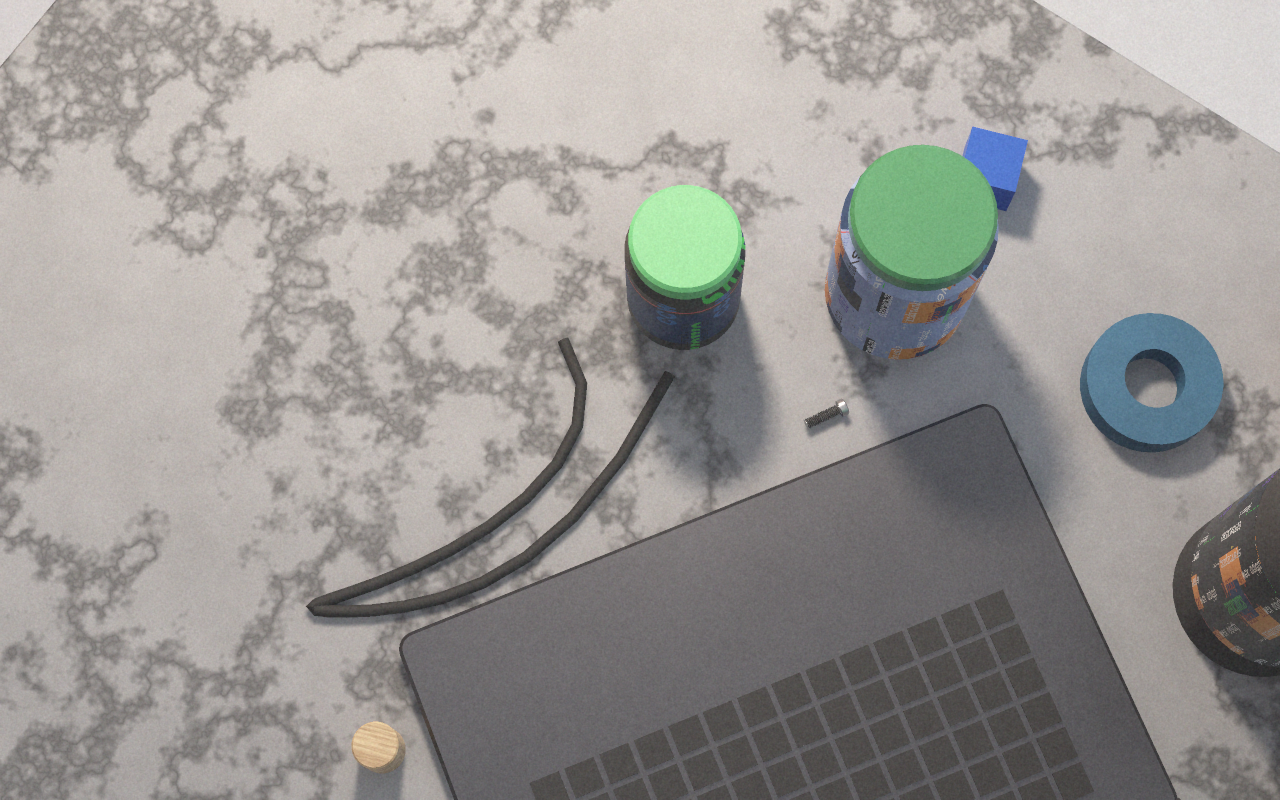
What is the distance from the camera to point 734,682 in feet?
3.445

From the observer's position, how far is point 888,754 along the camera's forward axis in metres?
1.040

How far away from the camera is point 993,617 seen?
1056mm

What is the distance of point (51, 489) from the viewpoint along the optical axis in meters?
1.092

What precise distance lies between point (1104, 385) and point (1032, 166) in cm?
13.5

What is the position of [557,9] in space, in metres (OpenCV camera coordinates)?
(-0.047, -0.221, 1.158)

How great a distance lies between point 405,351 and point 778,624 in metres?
0.250

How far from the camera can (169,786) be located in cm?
105.3

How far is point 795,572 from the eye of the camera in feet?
3.491

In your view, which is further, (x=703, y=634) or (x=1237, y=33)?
(x=1237, y=33)

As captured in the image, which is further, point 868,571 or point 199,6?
point 199,6

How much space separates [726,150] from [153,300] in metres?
0.325

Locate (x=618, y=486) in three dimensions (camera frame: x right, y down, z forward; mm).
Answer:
(-11, 46, 1089)

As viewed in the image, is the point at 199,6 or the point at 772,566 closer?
the point at 772,566

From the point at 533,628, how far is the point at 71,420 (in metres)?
0.276

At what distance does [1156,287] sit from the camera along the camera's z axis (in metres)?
1.113

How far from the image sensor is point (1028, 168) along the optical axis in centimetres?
113.1
